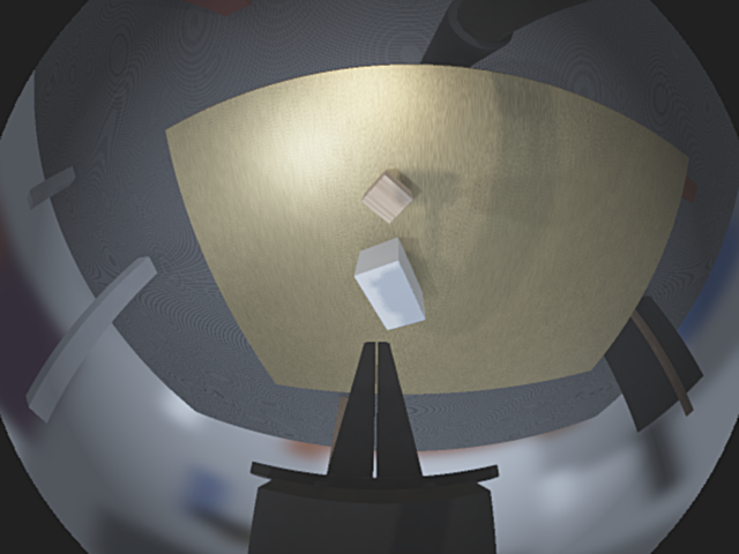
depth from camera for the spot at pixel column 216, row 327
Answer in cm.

184.2

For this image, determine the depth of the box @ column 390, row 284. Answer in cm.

34.6

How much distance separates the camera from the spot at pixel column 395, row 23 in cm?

61.4

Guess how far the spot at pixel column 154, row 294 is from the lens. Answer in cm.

172.5

